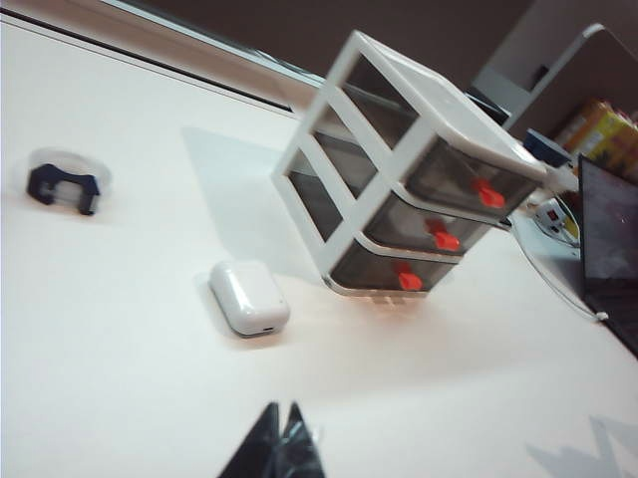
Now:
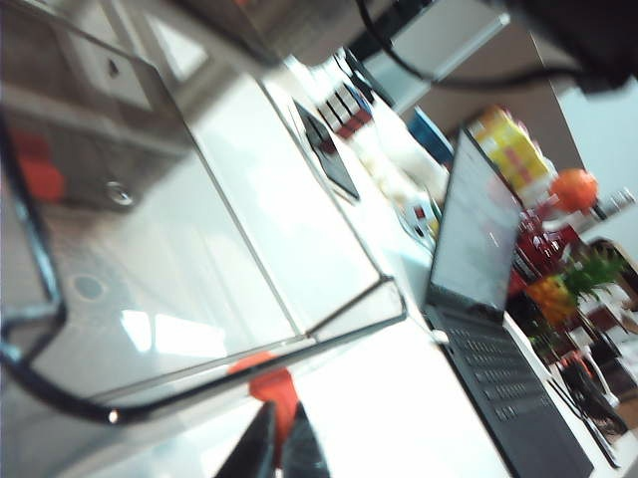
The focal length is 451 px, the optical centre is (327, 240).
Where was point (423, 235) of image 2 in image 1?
[558, 231]
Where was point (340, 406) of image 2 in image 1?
[565, 372]
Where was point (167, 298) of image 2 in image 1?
[475, 333]
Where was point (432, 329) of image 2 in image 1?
[595, 312]
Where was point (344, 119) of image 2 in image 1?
hidden
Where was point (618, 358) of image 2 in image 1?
out of view
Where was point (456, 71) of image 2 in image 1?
[551, 83]
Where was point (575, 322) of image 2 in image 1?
out of view
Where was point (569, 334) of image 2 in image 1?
out of view
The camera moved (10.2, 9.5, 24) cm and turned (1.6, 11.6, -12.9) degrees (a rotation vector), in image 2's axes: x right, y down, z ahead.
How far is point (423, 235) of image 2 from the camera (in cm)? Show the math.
Match in image 1: (558, 231)
Lens distortion: small
Corrected for the turn = (558, 231) rotated by (-1.6, -11.6, 12.9) degrees = (448, 282)
Shift in y = 282 - 235 = 47 px
Pixels from centre = 282 - 240 = 42 px
Depth = (focal length * move down - pixels from centre * move ahead) / shift = (451 * 9.5 - 42 * 24) / 47 = (4284.5 - 1008) / 47 = 3276.5 / 47 = 69.7 cm
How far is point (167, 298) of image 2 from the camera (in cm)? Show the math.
Match in image 1: (475, 333)
Lens distortion: small
Corrected for the turn = (475, 333) rotated by (-1.6, -11.6, 12.9) degrees = (356, 362)
Shift in x = 356 - 167 = 189 px
Pixels from centre = 356 - 327 = 29 px
Depth = (focal length * move right - pixels from centre * move ahead) / shift = (451 * 10.2 - 29 * 24) / 189 = (4600.2 - 696) / 189 = 3904.2 / 189 = 20.7 cm
